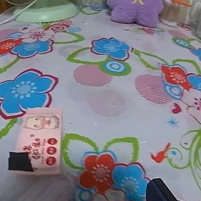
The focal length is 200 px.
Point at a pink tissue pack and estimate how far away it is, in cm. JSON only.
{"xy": [41, 144], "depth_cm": 17.3}
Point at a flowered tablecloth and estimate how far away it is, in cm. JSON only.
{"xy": [106, 92], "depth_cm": 24.6}
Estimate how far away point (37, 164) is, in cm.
15.9
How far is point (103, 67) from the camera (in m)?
0.28
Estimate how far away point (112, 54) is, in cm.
31.2
